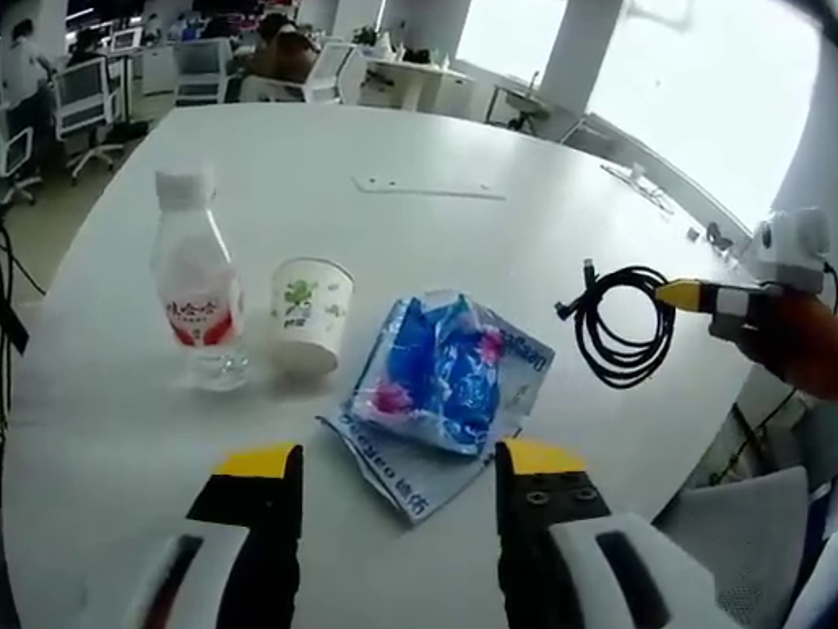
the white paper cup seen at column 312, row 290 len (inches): 3.7
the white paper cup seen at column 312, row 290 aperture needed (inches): 2.2
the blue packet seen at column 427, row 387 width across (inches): 4.4
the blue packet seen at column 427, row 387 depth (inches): 9.2
